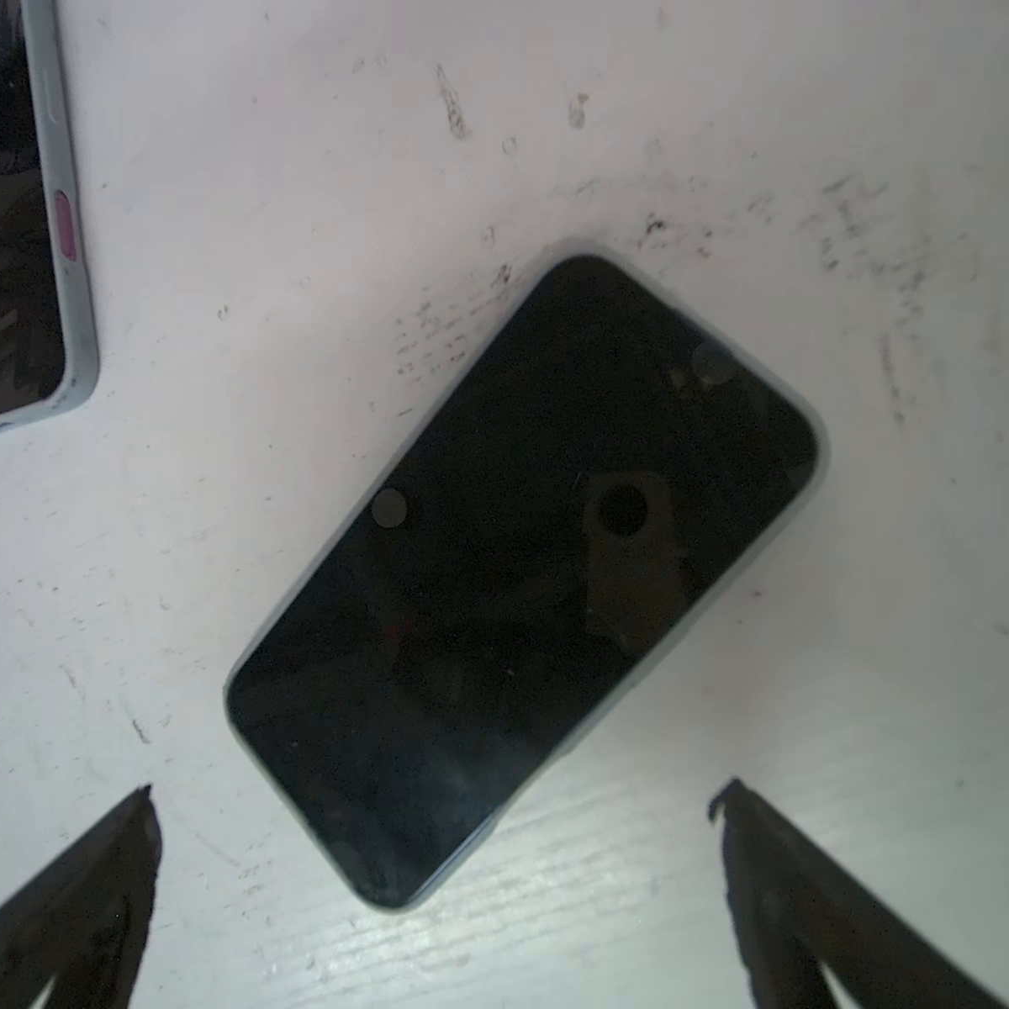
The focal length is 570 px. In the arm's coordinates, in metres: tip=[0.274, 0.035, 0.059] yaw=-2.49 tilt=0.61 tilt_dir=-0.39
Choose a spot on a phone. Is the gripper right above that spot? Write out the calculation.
Phone: pixel (605, 467)
Spot straight below the gripper: (501, 738)
Error right in the image ≈ 0.023 m
Error up in the image ≈ 0.059 m
Image right, in the arm's axes = (cos(yaw), sin(yaw)) = (cos(-2.49), sin(-2.49)) = (-0.795, -0.606)
Image up, in the arm's axes = (-sin(yaw), cos(yaw)) = (0.606, -0.795)
Move = error right · image right + error up · image up = 0.023 · (-0.795, -0.606) + 0.059 · (0.606, -0.795) = (0.017, -0.061) m
New position = tip + move = (0.274, 0.035) + (0.017, -0.061) = (0.291, -0.026) m
Distance to move = √(0.017² + (-0.061)²) = 0.063 m
Lined up (within 0.02 m)? 0.063 ≥ 0.02, so no
